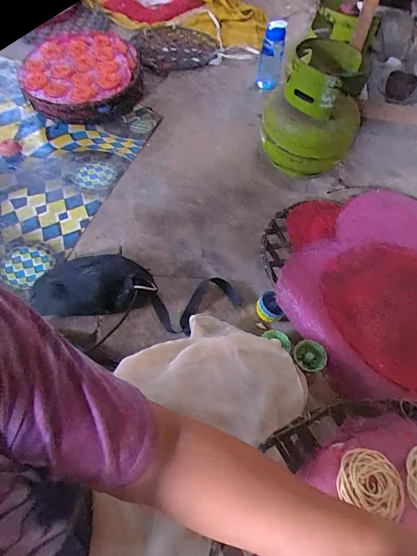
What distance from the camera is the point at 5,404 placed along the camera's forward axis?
0.669 feet

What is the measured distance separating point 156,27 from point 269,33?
31.39 inches

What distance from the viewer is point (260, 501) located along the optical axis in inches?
11.37

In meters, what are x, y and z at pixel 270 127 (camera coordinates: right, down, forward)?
(0.180, -0.438, 0.995)

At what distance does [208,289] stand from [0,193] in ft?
2.191

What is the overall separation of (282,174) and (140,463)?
928mm

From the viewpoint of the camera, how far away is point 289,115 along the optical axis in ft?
3.074

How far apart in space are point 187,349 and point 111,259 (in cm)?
35.8

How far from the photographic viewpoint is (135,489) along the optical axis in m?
0.294

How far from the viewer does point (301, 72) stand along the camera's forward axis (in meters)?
0.830

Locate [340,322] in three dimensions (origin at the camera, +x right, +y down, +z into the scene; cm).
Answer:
(28.3, 9.6, 73.4)

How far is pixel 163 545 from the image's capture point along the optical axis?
375 millimetres

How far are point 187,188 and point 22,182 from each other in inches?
19.25

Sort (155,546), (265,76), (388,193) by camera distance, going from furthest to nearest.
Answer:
(265,76) → (388,193) → (155,546)

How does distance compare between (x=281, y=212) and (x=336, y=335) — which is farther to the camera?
(x=281, y=212)

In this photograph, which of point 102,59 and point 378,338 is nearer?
point 378,338

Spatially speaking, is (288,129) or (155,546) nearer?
(155,546)

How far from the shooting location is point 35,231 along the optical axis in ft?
2.937

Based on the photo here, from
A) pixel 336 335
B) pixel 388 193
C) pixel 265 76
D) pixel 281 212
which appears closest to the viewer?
pixel 336 335

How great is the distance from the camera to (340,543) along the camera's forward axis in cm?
26.4

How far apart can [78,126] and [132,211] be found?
44.4cm

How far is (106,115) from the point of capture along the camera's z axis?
3.832ft

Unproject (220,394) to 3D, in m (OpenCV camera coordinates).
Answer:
(0.017, 0.166, 0.487)
